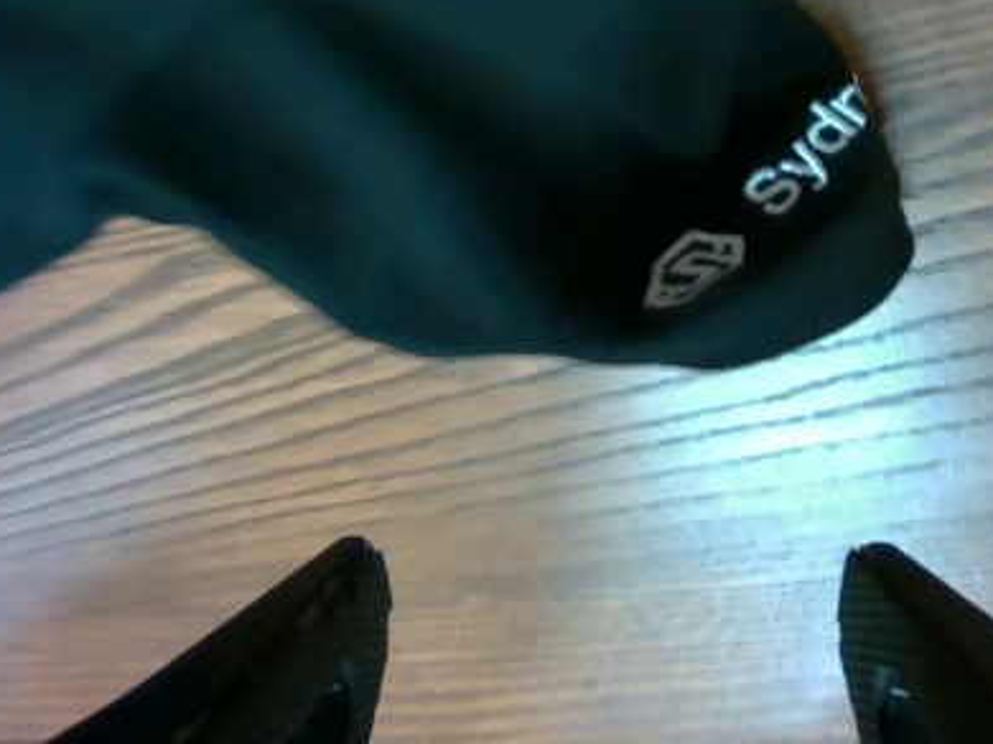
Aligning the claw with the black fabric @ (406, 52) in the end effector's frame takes 4.0 cm to the left and 4.5 cm up.
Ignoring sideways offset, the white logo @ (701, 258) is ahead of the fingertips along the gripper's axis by 6.4 cm.
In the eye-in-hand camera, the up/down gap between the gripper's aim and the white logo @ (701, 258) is 1.4 cm up.
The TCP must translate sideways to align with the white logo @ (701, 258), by 1.6 cm to the right.
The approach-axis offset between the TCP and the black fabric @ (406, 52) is 9.2 cm.
